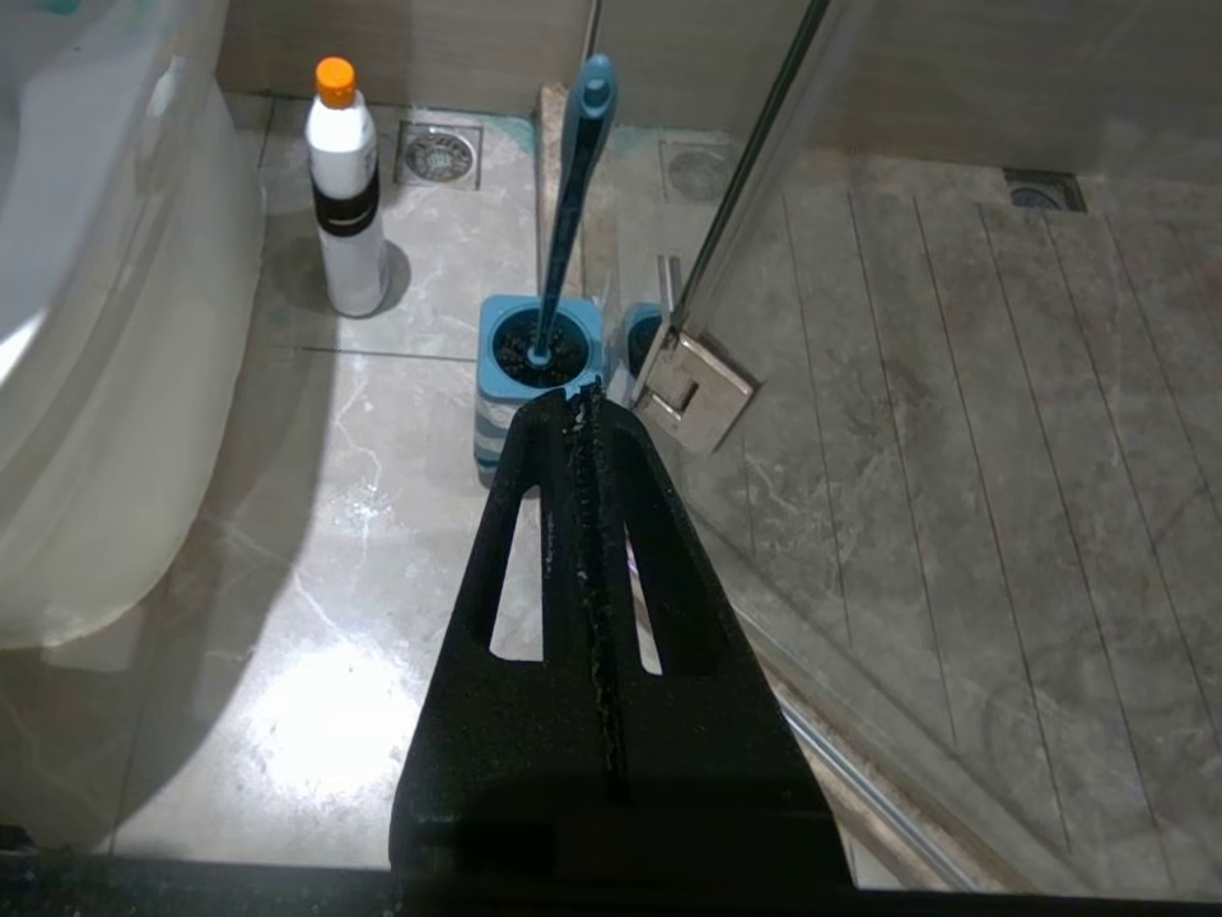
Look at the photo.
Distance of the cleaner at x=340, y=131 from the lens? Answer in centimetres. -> 65.0cm
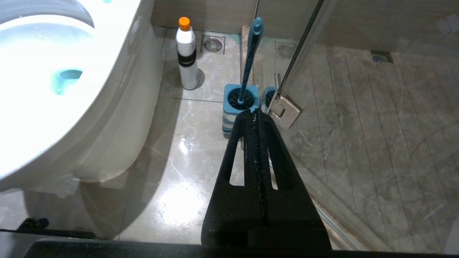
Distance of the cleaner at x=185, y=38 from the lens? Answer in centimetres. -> 65.2cm
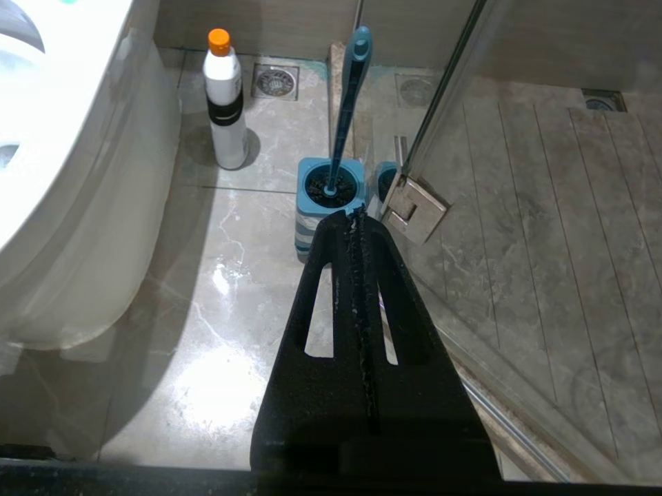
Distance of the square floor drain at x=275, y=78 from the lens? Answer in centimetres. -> 94.2cm
